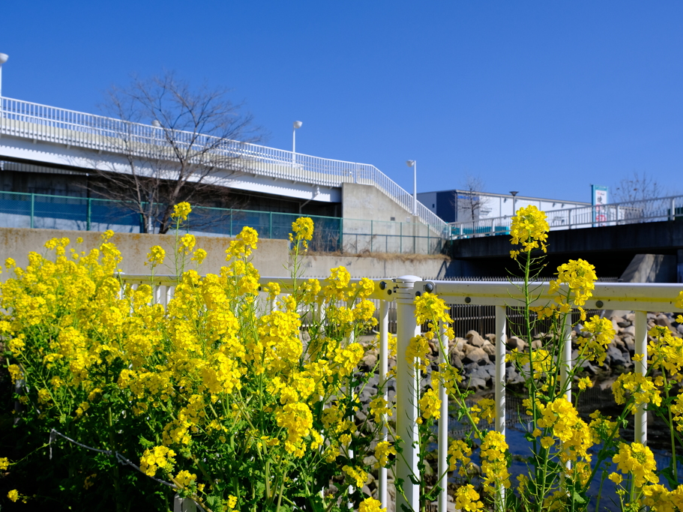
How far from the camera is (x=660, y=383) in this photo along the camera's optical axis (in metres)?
1.75

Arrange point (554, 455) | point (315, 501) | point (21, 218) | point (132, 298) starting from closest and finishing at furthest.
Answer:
point (554, 455), point (315, 501), point (132, 298), point (21, 218)

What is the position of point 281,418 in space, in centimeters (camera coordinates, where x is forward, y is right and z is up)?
(165, -18, -49)

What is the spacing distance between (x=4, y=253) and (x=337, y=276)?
13227 millimetres

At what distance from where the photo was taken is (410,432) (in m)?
2.37

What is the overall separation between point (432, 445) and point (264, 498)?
383 cm

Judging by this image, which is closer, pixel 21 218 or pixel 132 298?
pixel 132 298

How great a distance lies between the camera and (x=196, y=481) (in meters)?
2.20

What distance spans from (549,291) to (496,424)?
54cm

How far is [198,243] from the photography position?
1534 centimetres

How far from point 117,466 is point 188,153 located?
2236cm

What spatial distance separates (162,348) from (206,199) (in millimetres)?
24408

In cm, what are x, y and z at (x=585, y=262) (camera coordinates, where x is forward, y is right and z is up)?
(163, 73, -2)

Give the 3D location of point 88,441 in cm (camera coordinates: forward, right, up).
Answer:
(284, -129, -95)

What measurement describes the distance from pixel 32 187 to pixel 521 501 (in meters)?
27.0

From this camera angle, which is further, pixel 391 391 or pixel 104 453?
pixel 391 391

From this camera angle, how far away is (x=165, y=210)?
21305 millimetres

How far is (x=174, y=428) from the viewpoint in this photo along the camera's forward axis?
2033mm

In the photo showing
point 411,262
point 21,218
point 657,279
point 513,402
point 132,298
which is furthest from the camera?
point 411,262

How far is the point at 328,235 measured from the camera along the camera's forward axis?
2590 centimetres

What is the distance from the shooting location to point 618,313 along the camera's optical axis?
1527 cm

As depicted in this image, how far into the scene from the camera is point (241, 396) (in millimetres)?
1906

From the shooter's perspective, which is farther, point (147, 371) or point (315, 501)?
point (147, 371)
